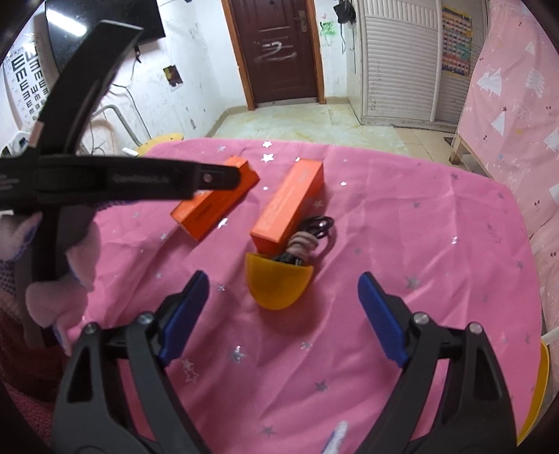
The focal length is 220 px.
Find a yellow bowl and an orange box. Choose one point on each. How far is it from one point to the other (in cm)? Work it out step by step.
Yellow bowl: at (276, 284), depth ~ 11.7 cm
Orange box: at (278, 222), depth ~ 15.0 cm
Gap across the image ~ 3.4 cm
Depth gap = 15.0 - 11.7 = 3.3 cm
Distance = sqrt(gap across the image**2 + depth gap**2) = sqrt(3.4**2 + 3.3**2) = 4.7 cm
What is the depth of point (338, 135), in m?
1.639
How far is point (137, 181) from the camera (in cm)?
7.6
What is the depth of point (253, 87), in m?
2.096
